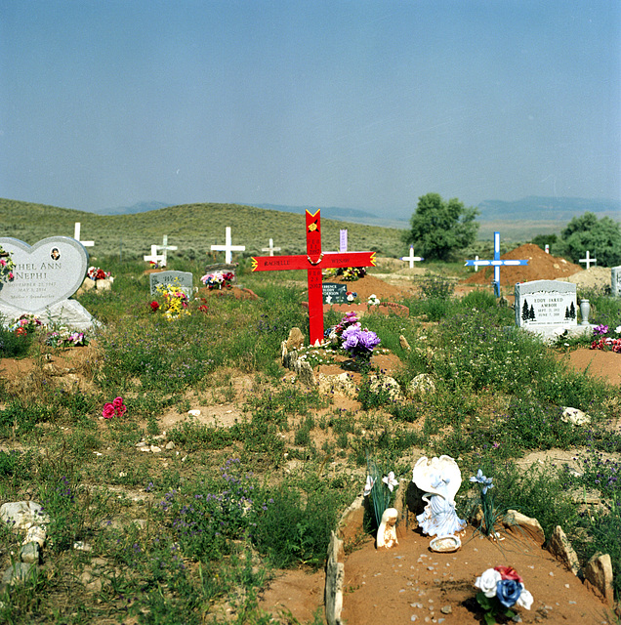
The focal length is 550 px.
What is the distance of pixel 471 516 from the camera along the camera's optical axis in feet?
13.9

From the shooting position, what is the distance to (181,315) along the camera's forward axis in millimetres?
12602

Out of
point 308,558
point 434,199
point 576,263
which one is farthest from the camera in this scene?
point 434,199

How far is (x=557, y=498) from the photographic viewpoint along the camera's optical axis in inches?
179

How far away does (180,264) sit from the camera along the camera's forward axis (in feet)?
75.5

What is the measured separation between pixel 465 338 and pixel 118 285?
11630 millimetres

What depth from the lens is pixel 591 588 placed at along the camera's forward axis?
3350mm

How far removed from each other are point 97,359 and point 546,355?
293 inches

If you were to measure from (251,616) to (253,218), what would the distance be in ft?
239

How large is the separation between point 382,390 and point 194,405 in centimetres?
265

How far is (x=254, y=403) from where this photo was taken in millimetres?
7586

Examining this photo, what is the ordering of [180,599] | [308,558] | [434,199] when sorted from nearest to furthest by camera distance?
[180,599], [308,558], [434,199]

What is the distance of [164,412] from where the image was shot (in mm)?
7438

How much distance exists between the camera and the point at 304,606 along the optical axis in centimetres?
351

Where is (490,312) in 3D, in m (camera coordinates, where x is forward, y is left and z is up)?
(12.88, -4.25, 0.01)

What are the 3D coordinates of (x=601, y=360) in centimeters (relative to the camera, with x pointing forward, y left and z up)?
(890, -475, -79)

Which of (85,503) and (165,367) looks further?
(165,367)

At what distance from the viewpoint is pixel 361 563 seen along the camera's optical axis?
3795 mm

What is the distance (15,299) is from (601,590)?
11455 mm

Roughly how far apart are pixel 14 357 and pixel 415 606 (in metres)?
8.36

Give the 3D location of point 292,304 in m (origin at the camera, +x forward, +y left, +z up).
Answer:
(13.59, 0.45, 0.21)

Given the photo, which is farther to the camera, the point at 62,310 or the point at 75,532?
the point at 62,310

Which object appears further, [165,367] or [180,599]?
[165,367]
